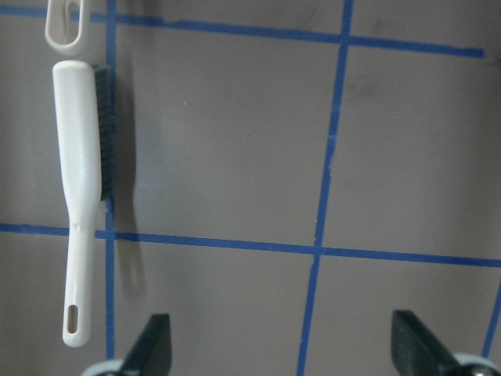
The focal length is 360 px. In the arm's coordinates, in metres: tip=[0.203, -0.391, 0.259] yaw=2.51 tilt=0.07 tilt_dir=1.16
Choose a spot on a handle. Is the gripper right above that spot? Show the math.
Handle: pixel (58, 35)
Spot straight below the gripper: (259, 202)
Gap right in the picture: about -0.206 m
Gap up in the picture: about 0.182 m
Picture right, in the arm's axes = (cos(yaw), sin(yaw)) = (cos(2.51), sin(2.51)) = (-0.807, 0.590)
Picture up, in the arm's axes = (-sin(yaw), cos(yaw)) = (-0.590, -0.807)
Move = gap right * picture right + gap up * picture up = -0.206 * (-0.807, 0.590) + 0.182 * (-0.590, -0.807) = (0.059, -0.268) m
Target = tip + move = (0.203, -0.391) + (0.059, -0.268) = (0.262, -0.659) m
Distance to move = sqrt(0.059^2 + (-0.268)^2) = 0.274 m
Lined up (within 0.02 m)? 0.274 >= 0.02, so no
